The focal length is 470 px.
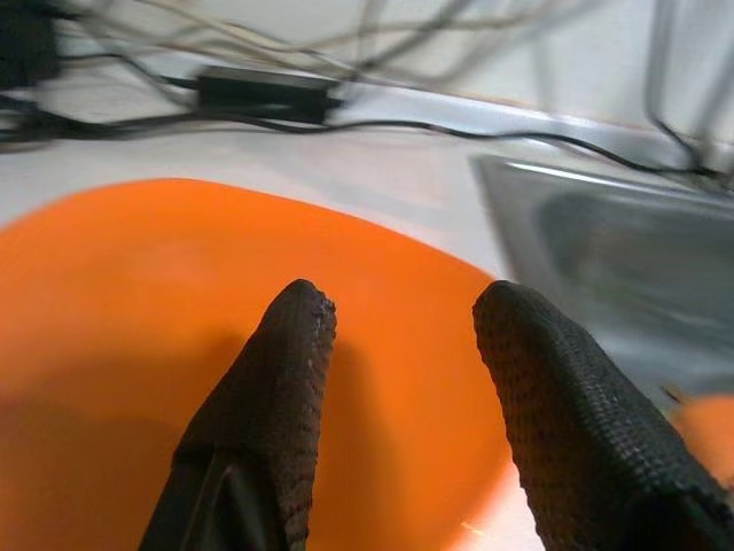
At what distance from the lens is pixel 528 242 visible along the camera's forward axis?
321mm

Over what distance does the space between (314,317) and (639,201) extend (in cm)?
43.9

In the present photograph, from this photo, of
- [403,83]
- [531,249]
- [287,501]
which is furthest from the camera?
[403,83]

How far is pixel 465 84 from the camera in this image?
1.604 ft

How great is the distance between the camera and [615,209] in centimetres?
42.7

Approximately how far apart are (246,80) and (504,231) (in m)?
0.285

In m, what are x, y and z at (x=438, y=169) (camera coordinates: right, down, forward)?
(0.063, -0.099, 0.408)

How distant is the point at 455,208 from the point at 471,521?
253 mm

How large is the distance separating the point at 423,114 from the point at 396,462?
0.426 meters

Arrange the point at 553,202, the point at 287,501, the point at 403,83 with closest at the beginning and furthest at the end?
the point at 287,501, the point at 553,202, the point at 403,83

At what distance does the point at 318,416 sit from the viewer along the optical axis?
0.076 metres

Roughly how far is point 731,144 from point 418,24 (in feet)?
1.153

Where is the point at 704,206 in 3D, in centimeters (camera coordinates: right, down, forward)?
(32.3, -7.2, 43.8)

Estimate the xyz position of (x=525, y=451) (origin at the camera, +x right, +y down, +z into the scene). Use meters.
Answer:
(0.026, 0.028, 0.074)

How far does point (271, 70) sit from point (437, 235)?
29.1 cm

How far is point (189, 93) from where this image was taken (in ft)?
1.465

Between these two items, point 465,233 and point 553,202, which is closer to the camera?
point 465,233

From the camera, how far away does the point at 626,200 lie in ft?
1.399

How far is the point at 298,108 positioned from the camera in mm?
446

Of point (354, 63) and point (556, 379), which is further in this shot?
point (354, 63)

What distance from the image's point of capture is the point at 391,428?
0.145 m

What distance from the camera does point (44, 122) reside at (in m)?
0.334
